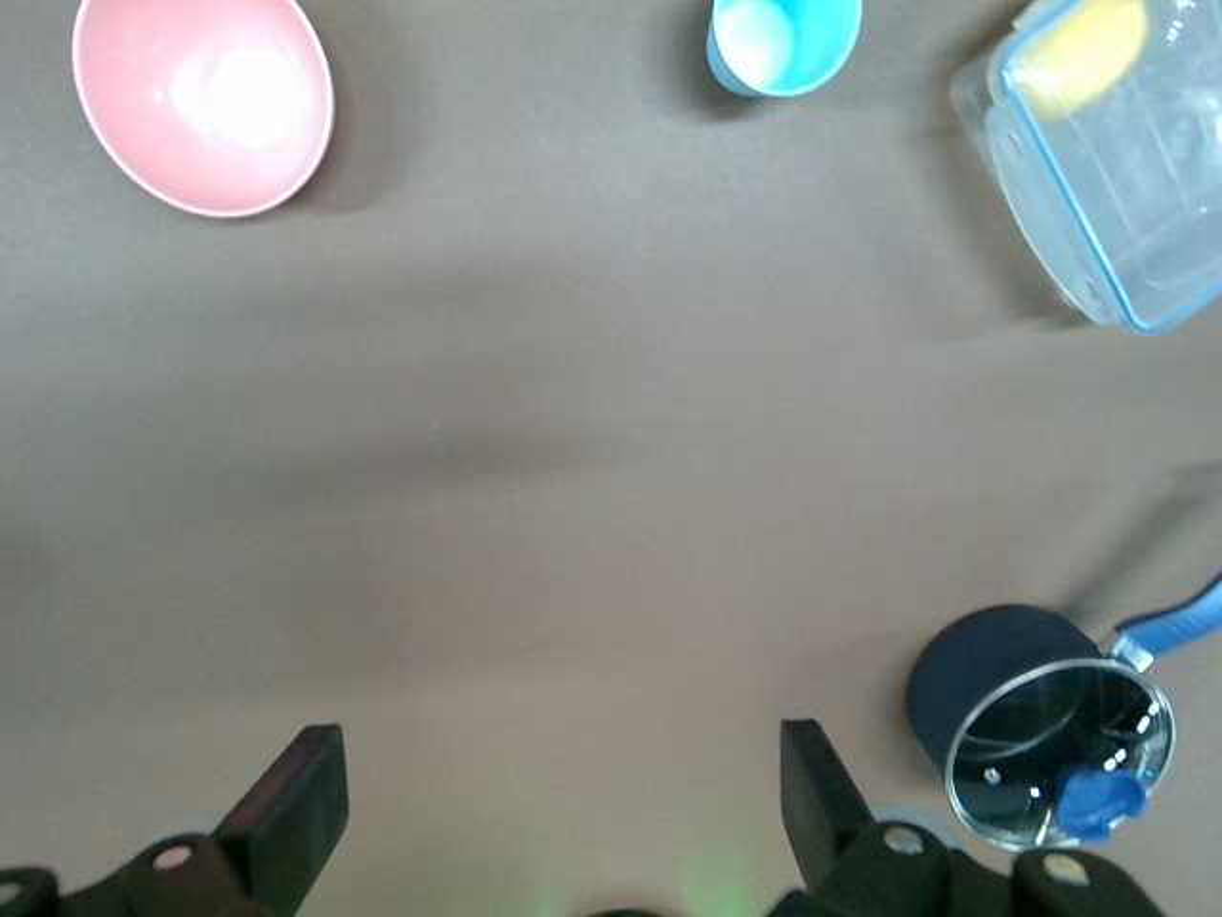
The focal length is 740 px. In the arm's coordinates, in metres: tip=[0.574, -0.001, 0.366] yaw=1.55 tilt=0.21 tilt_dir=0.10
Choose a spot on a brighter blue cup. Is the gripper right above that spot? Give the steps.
Brighter blue cup: pixel (770, 46)
Where the gripper would land: (579, 376)
Offset right in the picture ≈ 0.124 m
Offset up in the picture ≈ 0.206 m
Picture right, in the arm's axes = (cos(yaw), sin(yaw)) = (cos(1.55), sin(1.55)) = (0.021, 1.000)
Picture up, in the arm's axes = (-sin(yaw), cos(yaw)) = (-1.000, 0.021)
Move = offset right × picture right + offset up × picture up = 0.124 × (0.021, 1.000) + 0.206 × (-1.000, 0.021) = (-0.203, 0.128) m
Target = tip + move = (0.574, -0.001) + (-0.203, 0.128) = (0.371, 0.127) m
Distance to move = √((-0.203)² + 0.128²) = 0.240 m
Lined up (within 0.02 m)? 0.240 ≥ 0.02, so no
